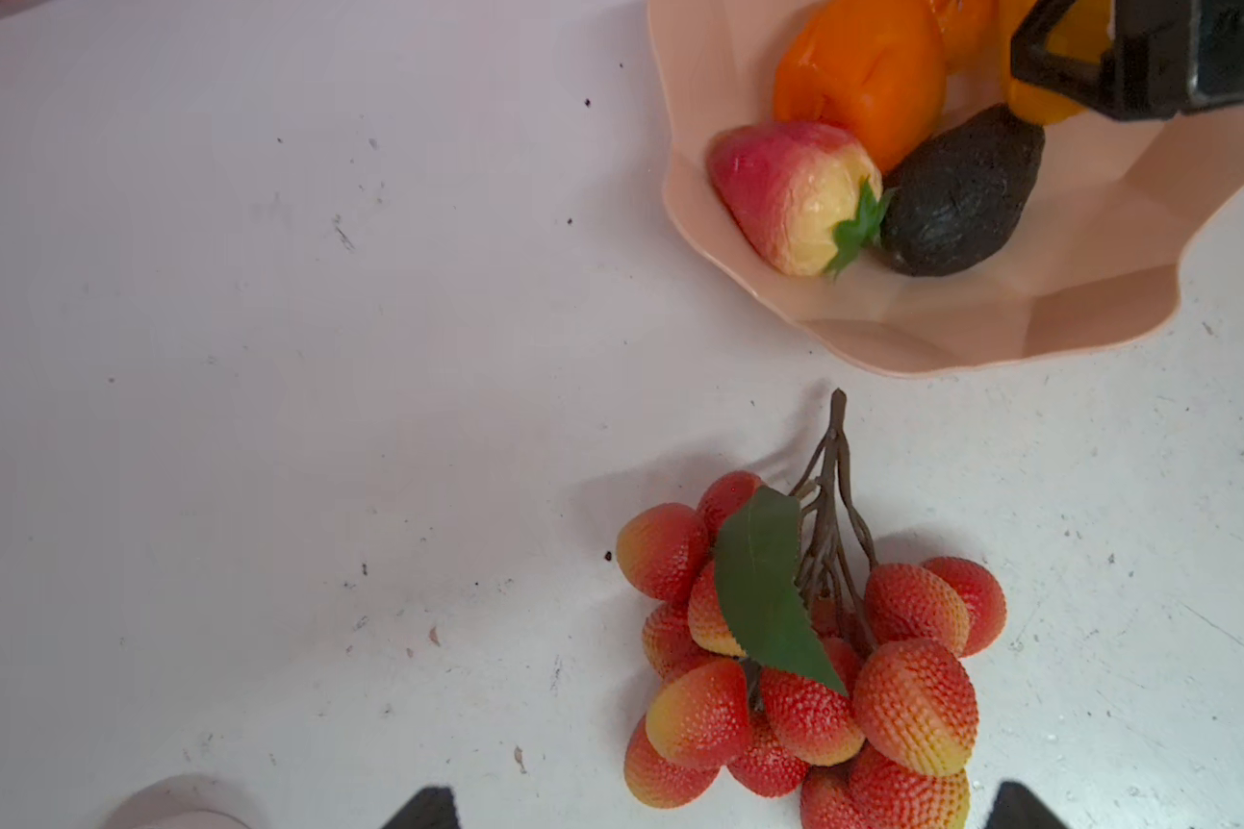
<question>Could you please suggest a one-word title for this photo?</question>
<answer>Fruit</answer>
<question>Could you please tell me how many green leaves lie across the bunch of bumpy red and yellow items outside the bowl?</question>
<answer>There is one green leaf lying across the bunch.</answer>
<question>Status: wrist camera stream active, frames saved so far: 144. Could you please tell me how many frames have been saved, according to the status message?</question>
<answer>144 frames</answer>
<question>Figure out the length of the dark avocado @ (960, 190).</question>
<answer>Approx. 77 mm.</answer>
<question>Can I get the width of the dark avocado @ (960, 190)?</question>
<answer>Approx. 53 mm.</answer>
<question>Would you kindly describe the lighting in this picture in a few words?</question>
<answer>Soft and somewhat dim</answer>
